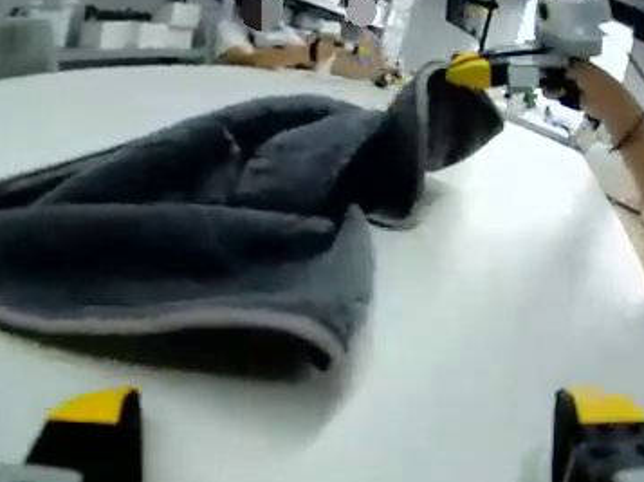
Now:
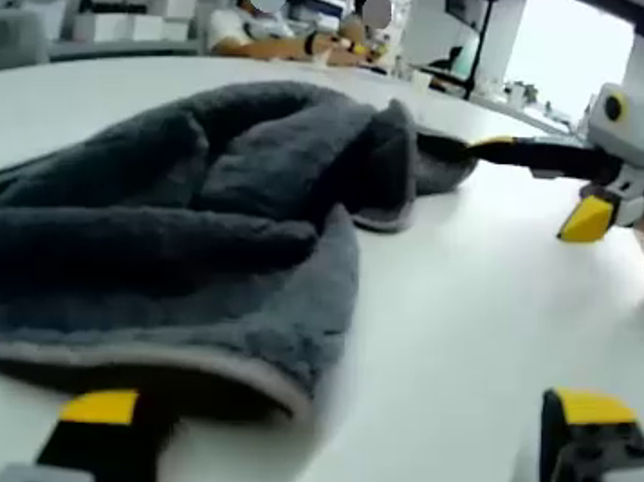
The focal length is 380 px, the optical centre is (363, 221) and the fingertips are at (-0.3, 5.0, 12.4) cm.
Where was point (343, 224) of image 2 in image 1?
[359, 222]
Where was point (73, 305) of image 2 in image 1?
[121, 287]
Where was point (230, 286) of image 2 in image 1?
[262, 271]
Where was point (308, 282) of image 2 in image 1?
[330, 269]
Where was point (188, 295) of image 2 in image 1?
[227, 277]
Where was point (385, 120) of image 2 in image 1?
[397, 127]
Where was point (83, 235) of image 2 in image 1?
[129, 228]
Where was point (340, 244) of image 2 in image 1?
[356, 238]
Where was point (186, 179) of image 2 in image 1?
[221, 180]
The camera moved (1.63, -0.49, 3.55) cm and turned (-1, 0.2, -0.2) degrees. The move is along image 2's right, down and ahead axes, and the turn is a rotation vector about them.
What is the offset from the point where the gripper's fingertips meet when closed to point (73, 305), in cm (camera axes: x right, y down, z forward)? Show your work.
Same point in image 1: (121, 287)
Lens distortion: too large to triangulate
Depth ~ 13.1 cm
Right of the camera ~ -13.1 cm
Down from the camera ~ 3.8 cm
From the fingertips = (right, down, depth) - fingertips = (-13.1, 3.8, 13.1) - (-0.3, 5.0, 12.4) = (-12.8, -1.2, 0.7) cm
Would the fingertips close on that exact spot? no
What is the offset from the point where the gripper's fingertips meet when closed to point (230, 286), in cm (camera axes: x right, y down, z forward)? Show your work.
Same point in image 1: (262, 271)
Lens distortion: too large to triangulate
Depth ~ 17.5 cm
Right of the camera ~ -6.5 cm
Down from the camera ~ 3.2 cm
From the fingertips = (right, down, depth) - fingertips = (-6.5, 3.2, 17.5) - (-0.3, 5.0, 12.4) = (-6.2, -1.8, 5.1) cm
Would the fingertips close on that exact spot? no
